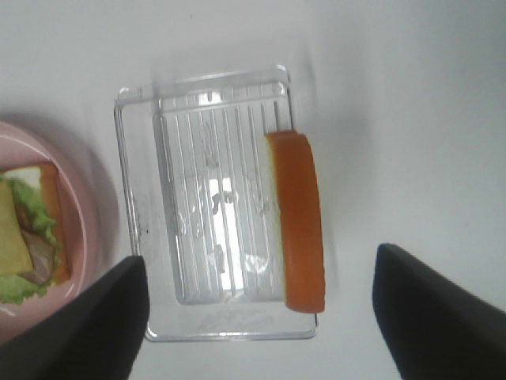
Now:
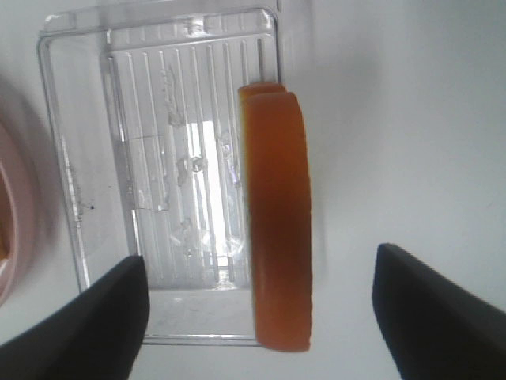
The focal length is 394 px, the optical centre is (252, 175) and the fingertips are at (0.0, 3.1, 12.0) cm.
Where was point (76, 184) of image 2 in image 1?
[137, 211]
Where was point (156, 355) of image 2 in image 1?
[198, 350]
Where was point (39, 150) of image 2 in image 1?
[103, 190]
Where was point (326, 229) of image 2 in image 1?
[336, 251]
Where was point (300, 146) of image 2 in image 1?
[311, 166]
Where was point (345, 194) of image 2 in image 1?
[350, 220]
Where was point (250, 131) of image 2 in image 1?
[276, 158]
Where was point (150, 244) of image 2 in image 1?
[190, 263]
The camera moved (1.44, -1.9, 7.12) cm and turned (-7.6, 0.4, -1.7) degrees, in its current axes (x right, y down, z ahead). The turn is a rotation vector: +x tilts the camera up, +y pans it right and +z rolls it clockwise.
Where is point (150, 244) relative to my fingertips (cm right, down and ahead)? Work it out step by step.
Same point in image 1: (190, 263)
Lens distortion: small
Corrected for the turn = (190, 263) rotated by (7.6, -0.4, 1.7) degrees = (187, 208)
Parallax in x = 187 − 150 = 37 px
Pixels from centre = 187 − 252 = -65 px
Depth = (focal length × move right − pixels from centre × move ahead) / parallax = (394 × 1.44 − (-65) × 7.12) / 37 = (567.36 − (-462.8)) / 37 = 1030.16 / 37 = 27.8 cm
Right of the camera = (x − centre x) × depth / focal length = (150 − 252) × 27.8 / 394 = -7.2 cm
Down from the camera = (y − centre y) × depth / focal length = (244 − 175) × 27.8 / 394 = 4.9 cm
From the fingertips = (right, down, depth) − fingertips = (-7.2, 4.9, 27.8) − (0.0, 3.1, 12.0) = (-7.2, 1.8, 15.8) cm
Is that point where the fingertips would close? no
